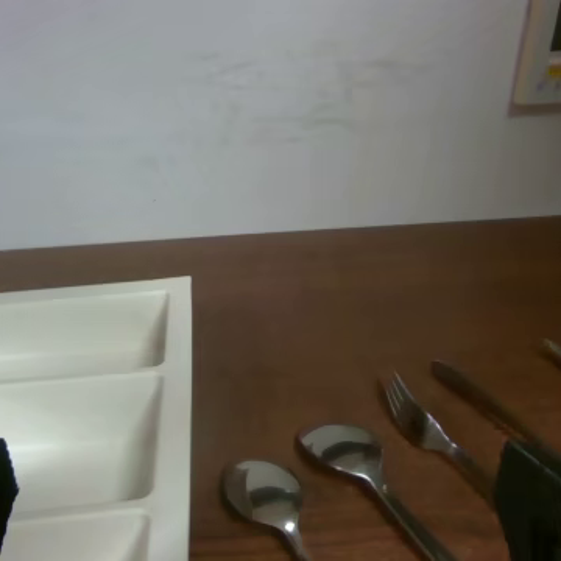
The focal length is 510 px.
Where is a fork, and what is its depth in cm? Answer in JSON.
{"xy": [416, 423], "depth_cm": 33.1}
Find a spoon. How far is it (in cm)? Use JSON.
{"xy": [261, 488], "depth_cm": 29.4}
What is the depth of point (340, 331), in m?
0.435
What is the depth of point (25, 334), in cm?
41.2
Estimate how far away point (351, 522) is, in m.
0.275
